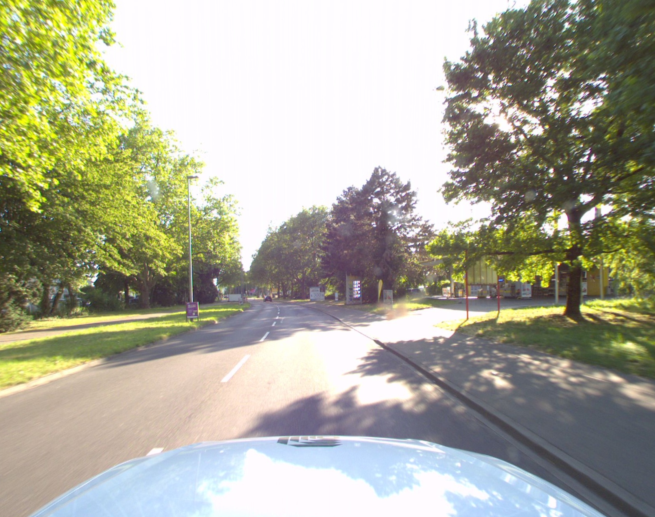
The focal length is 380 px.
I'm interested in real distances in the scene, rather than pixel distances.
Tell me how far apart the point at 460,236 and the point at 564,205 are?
3725mm

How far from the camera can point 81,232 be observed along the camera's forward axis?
892 inches

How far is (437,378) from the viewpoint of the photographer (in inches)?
265

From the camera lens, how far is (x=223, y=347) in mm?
11008

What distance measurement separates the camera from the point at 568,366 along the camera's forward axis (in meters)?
7.02

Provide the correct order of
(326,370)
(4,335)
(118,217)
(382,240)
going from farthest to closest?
1. (382,240)
2. (118,217)
3. (4,335)
4. (326,370)

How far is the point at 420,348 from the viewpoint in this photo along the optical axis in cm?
996

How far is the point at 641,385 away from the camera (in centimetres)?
558

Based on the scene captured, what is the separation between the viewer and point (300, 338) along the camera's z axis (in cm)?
1269

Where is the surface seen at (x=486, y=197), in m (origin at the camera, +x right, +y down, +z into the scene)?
(5.27, -1.96, 13.35)

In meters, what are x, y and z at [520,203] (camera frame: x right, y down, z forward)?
(6.48, -1.79, 13.58)

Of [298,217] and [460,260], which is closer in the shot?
[460,260]

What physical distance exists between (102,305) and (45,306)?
33.9ft

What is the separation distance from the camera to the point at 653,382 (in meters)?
5.64

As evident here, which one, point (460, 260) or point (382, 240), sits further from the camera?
point (382, 240)

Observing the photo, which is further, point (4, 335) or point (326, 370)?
point (4, 335)

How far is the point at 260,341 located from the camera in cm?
1215

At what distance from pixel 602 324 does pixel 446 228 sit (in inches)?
328

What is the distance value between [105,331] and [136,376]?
8.82 metres

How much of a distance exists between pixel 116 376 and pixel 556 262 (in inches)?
708

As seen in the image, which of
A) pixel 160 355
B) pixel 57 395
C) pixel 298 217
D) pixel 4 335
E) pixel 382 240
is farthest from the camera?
pixel 298 217

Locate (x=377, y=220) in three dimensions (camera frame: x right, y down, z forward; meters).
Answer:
(4.53, -3.40, 36.68)

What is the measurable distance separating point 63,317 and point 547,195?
31278 millimetres
